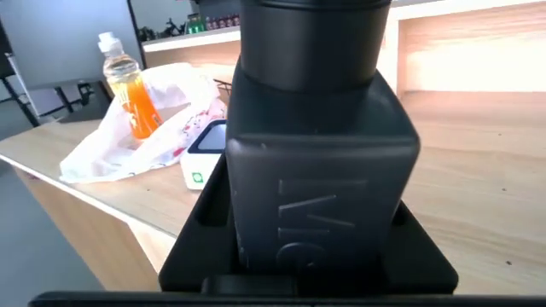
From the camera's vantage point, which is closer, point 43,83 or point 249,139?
point 249,139

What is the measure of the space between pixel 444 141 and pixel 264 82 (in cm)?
41.5

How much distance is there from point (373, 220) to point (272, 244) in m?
0.02

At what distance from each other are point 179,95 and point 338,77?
71.0 cm

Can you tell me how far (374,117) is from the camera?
5.6cm

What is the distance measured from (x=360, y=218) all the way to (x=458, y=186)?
0.33m

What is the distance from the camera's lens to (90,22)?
89.2cm

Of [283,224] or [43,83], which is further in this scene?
[43,83]

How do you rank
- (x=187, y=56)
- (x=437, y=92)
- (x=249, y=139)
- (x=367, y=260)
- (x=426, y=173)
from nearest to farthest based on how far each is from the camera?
(x=249, y=139) → (x=367, y=260) → (x=426, y=173) → (x=437, y=92) → (x=187, y=56)

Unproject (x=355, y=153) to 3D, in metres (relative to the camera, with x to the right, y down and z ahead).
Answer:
(0.015, 0.000, 0.052)

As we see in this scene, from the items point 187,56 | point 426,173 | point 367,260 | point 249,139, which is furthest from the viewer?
point 187,56

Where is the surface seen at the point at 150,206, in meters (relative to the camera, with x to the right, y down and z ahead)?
(-0.188, 0.082, 0.430)

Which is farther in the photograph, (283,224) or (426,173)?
(426,173)

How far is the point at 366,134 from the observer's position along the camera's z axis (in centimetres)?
5.2

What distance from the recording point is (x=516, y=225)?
0.27m

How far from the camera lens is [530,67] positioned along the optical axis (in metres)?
0.44

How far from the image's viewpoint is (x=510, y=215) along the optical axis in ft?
0.90

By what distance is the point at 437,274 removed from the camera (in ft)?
0.22

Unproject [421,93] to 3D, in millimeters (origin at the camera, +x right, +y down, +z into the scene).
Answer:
(285, -116, 530)

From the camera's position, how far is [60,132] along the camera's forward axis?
92.6 cm

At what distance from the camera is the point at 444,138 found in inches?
15.79

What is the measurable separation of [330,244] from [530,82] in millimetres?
569

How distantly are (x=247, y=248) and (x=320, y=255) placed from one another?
0.02 m
